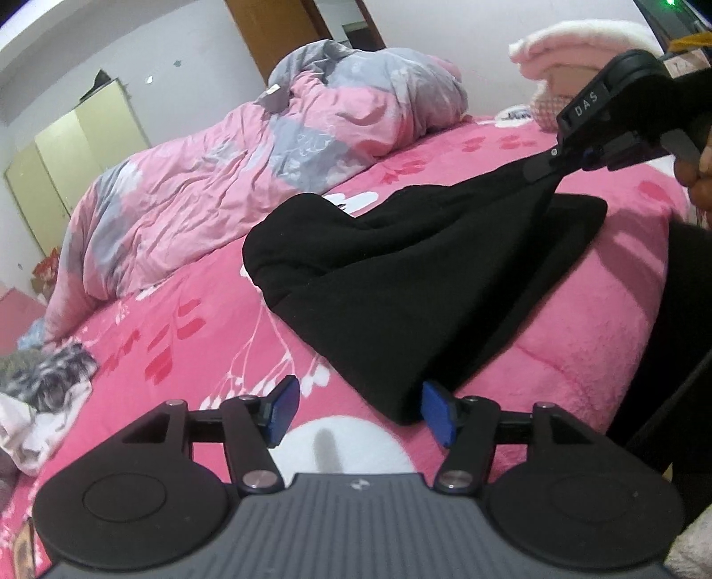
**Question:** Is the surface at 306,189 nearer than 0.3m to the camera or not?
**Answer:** No

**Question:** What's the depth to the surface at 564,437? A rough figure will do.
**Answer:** I'd say 0.08m.

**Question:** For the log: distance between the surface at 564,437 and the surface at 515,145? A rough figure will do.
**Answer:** Just about 0.53m.

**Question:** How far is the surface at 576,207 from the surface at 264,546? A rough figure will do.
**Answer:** About 0.30m apart.

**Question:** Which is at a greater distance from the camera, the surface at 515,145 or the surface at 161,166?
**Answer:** Looks like the surface at 161,166.

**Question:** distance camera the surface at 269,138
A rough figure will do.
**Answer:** The camera is 0.79m from the surface at 269,138.

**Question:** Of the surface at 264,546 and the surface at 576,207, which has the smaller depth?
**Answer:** That's the surface at 264,546.

